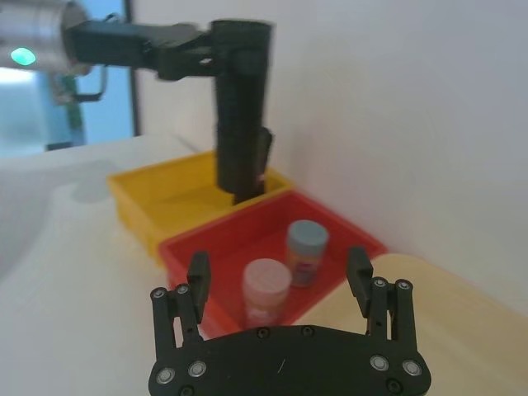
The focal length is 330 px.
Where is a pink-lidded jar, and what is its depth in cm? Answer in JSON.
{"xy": [266, 282], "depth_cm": 32.8}
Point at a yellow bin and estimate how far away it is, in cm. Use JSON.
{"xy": [167, 198], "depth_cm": 56.4}
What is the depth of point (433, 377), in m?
0.35
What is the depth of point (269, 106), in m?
0.54
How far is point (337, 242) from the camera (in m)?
0.47
